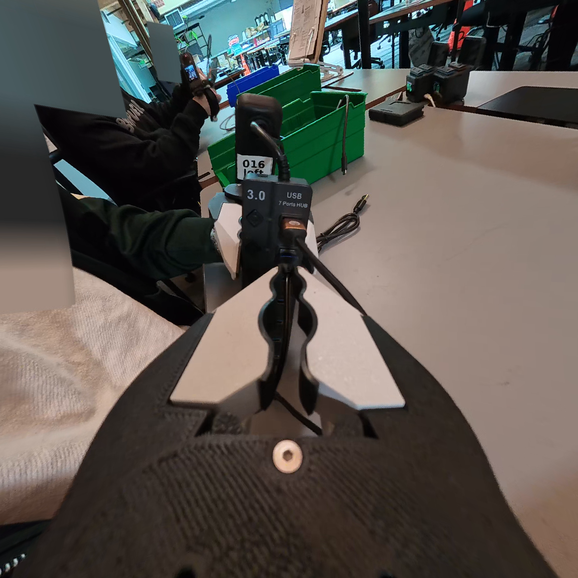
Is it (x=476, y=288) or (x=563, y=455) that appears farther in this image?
(x=476, y=288)

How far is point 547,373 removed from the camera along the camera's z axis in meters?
0.178

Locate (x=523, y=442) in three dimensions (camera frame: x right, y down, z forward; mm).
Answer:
(154, 101, 159)

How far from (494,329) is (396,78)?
2.958ft

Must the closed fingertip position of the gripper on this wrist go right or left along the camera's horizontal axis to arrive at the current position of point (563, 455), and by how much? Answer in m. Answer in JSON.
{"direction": "right", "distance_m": 0.170}

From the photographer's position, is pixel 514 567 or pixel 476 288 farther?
pixel 476 288

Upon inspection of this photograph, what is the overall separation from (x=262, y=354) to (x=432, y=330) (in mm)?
206

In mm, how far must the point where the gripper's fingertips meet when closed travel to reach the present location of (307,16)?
1276

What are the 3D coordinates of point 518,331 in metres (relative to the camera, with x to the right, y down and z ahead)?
(0.192, 0.035, 0.203)

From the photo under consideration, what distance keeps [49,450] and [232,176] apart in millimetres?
443

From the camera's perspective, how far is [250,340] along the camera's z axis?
3.24 inches

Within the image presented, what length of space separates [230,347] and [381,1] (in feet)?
18.962

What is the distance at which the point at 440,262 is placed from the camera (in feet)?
0.891

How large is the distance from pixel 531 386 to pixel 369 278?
162 millimetres

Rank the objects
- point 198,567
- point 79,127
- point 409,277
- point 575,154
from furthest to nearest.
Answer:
point 79,127 > point 575,154 > point 409,277 > point 198,567

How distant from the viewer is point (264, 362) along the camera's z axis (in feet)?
0.245

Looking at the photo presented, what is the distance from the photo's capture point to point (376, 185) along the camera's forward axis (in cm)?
41.4

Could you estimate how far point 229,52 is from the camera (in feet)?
15.116

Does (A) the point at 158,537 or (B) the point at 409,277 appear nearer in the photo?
(A) the point at 158,537

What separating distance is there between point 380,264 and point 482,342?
130 mm

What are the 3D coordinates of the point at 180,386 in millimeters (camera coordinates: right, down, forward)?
(-30, 27, 68)

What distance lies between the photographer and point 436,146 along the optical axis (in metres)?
0.431

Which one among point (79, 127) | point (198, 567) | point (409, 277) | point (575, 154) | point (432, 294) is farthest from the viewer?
point (79, 127)

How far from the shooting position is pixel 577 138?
33.0 cm

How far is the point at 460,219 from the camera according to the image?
11.91 inches

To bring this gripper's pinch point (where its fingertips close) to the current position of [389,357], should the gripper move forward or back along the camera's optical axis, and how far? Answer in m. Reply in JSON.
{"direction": "back", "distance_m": 0.076}

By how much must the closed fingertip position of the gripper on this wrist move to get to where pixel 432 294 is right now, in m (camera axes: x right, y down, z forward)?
(0.148, 0.020, 0.096)
